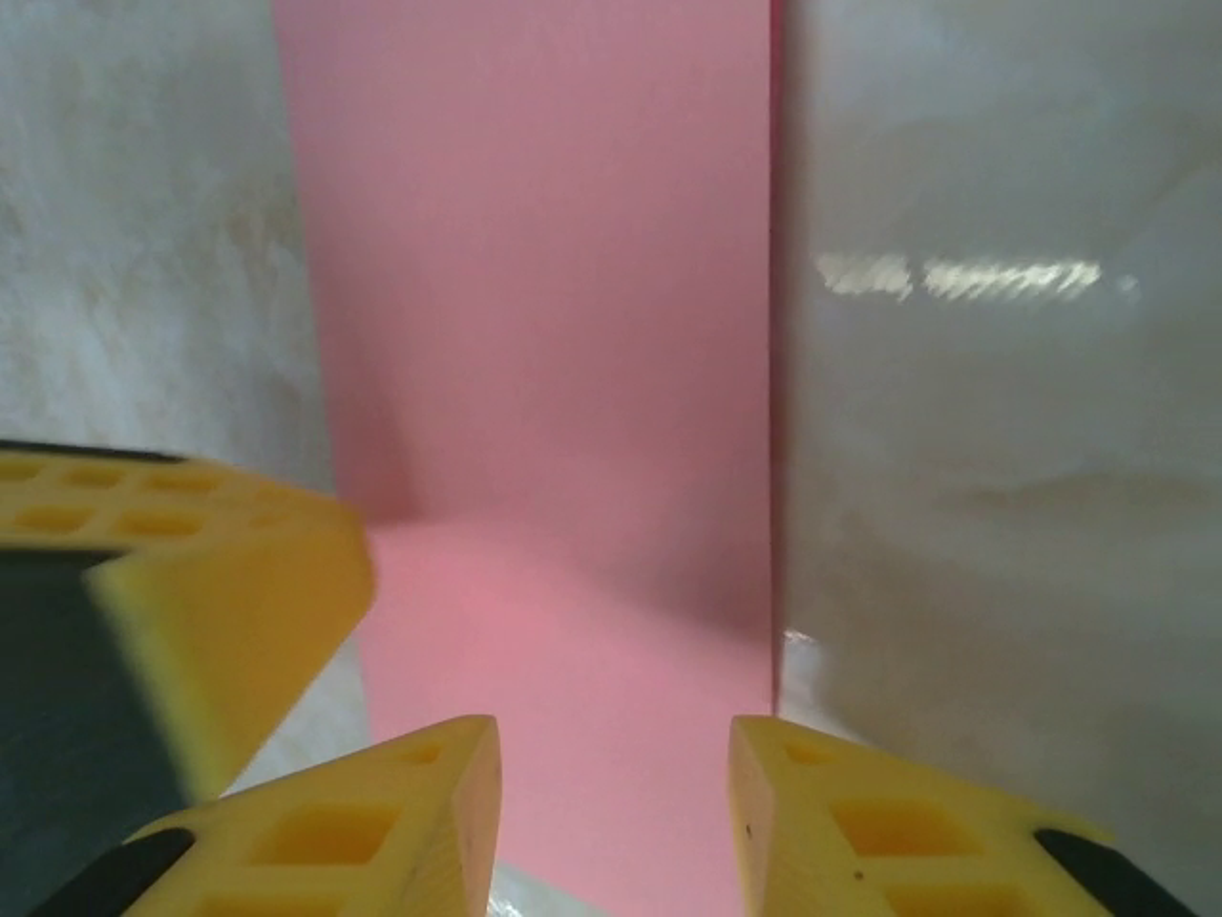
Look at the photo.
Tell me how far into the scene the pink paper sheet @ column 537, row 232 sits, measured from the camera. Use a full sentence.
Looking through the camera, the pink paper sheet @ column 537, row 232 is about 4.3 in away.
